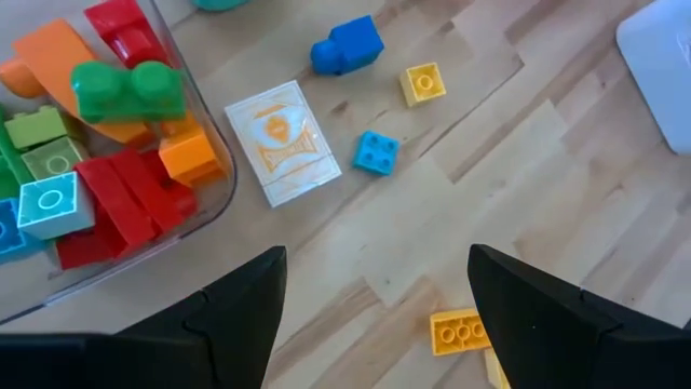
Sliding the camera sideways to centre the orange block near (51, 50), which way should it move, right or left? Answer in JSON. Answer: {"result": "left"}
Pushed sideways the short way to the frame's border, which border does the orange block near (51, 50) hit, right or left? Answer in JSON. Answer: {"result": "left"}
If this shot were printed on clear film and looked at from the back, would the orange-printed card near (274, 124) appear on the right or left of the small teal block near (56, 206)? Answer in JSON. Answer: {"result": "left"}
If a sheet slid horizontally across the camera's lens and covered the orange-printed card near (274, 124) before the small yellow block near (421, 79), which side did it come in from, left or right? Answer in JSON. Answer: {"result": "left"}
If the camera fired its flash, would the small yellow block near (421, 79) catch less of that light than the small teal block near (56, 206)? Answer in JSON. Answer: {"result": "yes"}
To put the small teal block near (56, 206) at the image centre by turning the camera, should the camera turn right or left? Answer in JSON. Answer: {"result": "left"}
